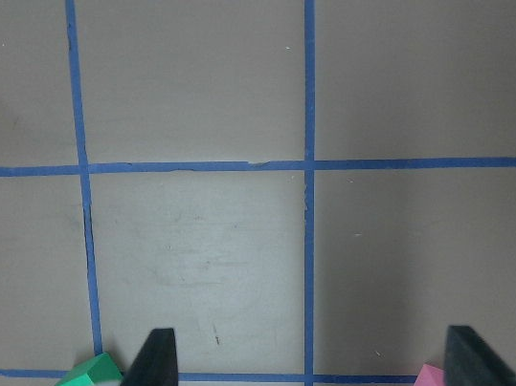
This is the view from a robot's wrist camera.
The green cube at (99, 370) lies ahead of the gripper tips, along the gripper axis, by 29.3 cm.
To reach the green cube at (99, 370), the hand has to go left.
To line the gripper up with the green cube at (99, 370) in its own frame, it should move 21.3 cm left and 18.2 cm down.
